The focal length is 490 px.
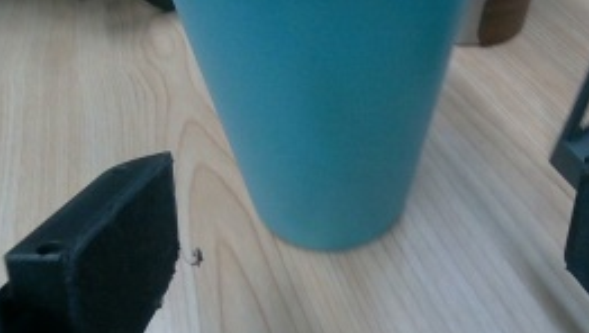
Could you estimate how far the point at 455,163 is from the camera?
0.19 metres

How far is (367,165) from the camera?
13.8 centimetres

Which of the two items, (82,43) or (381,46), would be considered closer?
(381,46)

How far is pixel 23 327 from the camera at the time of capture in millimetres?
64

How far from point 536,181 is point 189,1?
0.476 ft

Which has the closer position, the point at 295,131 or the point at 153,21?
the point at 295,131

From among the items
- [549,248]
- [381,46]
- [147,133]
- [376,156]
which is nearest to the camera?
[381,46]

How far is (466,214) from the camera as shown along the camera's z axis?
0.578ft

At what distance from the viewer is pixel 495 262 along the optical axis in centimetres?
16.2

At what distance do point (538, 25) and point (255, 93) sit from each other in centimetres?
20.2

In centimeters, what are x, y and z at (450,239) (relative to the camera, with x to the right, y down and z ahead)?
(5.5, 2.6, 17.0)

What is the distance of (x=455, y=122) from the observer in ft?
0.69

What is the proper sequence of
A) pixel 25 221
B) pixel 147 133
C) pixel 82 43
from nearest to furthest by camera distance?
pixel 25 221, pixel 147 133, pixel 82 43

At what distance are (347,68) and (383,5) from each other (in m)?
0.02

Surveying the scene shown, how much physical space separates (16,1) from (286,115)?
27.3cm

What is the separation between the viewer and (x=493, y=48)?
9.54 inches

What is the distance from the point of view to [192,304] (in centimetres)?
16.2

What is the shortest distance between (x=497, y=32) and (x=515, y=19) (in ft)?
0.04

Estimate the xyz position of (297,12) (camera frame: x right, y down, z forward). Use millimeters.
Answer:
(1, -31, 98)

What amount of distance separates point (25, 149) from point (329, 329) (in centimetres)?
15.6

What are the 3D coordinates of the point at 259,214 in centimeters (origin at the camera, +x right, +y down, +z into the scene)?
(-1.2, 1.7, 17.6)

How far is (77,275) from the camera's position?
0.06m

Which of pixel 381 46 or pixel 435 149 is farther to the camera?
pixel 435 149
